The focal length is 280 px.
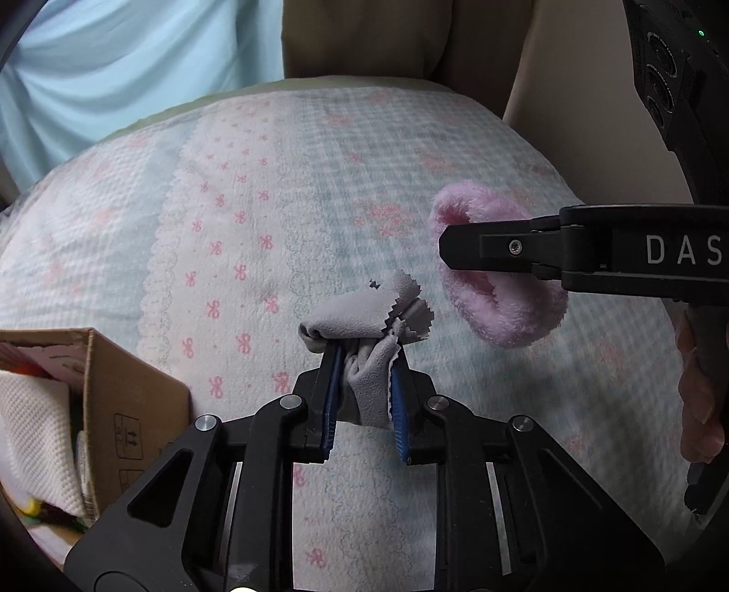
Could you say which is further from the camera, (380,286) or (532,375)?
(532,375)

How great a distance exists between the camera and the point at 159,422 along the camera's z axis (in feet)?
0.358

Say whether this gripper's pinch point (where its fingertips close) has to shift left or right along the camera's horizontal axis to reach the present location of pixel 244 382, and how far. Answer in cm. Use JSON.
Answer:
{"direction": "left", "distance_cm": 8.1}

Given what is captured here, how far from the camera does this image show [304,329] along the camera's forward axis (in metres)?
0.129

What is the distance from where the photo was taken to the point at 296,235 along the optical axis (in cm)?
23.6

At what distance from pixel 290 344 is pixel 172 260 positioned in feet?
0.473

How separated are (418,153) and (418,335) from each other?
0.267 meters

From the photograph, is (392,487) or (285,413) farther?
(392,487)

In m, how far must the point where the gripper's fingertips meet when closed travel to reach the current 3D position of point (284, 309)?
0.092

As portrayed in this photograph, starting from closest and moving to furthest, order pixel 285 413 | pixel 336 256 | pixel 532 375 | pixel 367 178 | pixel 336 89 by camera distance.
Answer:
pixel 285 413
pixel 532 375
pixel 336 256
pixel 367 178
pixel 336 89

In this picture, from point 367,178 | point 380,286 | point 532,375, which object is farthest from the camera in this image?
point 367,178

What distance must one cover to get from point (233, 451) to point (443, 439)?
5.9 centimetres

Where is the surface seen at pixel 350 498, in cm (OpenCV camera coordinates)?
(-0.9, 13.2, 13.0)

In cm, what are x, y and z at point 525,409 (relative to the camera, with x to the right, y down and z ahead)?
(11.4, 9.3, 16.1)

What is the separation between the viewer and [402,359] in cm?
10.5

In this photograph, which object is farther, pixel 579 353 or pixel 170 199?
pixel 170 199

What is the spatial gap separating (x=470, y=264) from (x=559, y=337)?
6.19 inches

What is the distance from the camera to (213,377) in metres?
0.166

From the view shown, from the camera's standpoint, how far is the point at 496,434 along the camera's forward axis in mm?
66

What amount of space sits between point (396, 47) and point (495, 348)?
2.071ft

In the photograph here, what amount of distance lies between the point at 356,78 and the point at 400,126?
0.268 metres

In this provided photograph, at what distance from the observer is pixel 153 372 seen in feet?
0.393

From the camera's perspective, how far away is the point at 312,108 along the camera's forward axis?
376 millimetres

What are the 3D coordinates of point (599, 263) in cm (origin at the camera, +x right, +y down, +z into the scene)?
(5.5, -0.4, 4.9)

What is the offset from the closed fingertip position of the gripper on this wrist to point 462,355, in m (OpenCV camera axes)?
(0.068, 0.019, 0.054)

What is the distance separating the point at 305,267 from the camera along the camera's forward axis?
0.219 m

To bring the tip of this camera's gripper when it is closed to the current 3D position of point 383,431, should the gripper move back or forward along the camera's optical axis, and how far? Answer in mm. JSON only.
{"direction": "forward", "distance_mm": 26}
